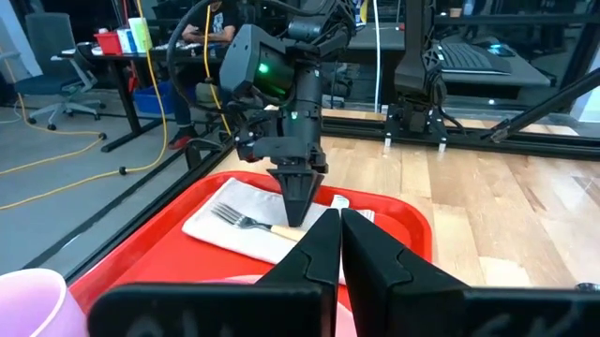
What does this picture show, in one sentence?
A black robot arm is reaching over a white cloth and a fork in a red tray on a wooden table, with a workspace in the background.
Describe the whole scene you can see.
A black robot arm reaches down over a red tray on a light wooden table, where a fork with a pale handle lies on a white cloth. Parts of pink items are visible near the bottom of the view, along with a dark gripper in the foreground. Behind the table are a desk, an office chair, yellow cables on the floor and a person partly in view.
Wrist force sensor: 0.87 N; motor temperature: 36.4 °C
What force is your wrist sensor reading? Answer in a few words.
0.87 N
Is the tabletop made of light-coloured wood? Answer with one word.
Yes
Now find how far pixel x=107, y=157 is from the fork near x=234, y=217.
2.37 m
